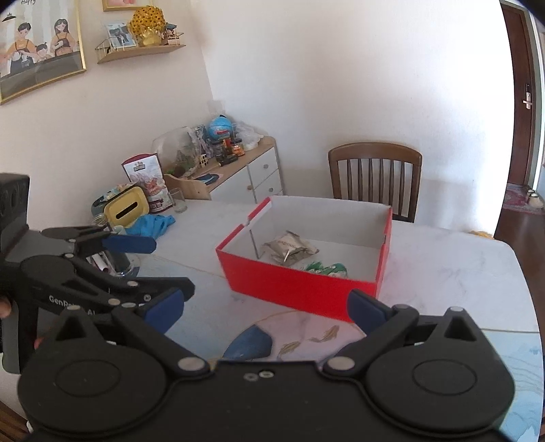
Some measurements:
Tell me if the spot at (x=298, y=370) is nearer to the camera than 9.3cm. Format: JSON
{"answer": true}

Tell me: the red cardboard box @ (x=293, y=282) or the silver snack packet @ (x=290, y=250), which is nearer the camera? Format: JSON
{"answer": "red cardboard box"}

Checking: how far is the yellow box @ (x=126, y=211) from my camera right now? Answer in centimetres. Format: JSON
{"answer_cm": 80.4}

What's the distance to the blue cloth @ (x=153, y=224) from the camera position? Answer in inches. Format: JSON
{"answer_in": 30.4}

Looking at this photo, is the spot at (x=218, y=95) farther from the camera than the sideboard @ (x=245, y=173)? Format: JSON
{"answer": true}

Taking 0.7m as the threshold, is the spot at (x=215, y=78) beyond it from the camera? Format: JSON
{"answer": true}

